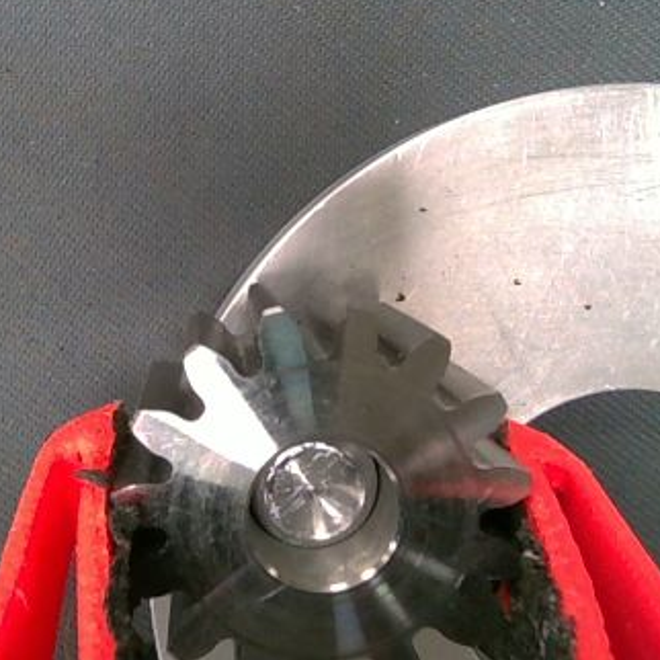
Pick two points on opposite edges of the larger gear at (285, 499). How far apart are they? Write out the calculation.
Physical size ≈ 3.8 cm
Edge pixels: (122, 477), (493, 528)
Size in the image = sqrt((493 - 122)^2 + (528 - 477)^2) = 374 px
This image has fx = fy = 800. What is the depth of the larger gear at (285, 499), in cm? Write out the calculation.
Distance = focal length * physical size / size in the image = 800 * 3.8 / 374 = 8.1 cm
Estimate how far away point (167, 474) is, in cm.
7.9
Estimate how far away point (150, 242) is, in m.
0.12
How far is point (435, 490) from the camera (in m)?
0.08
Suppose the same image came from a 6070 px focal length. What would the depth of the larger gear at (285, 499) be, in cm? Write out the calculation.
Distance = focal length * physical size / size in the image = 6070 * 3.8 / 374 = 61.7 cm
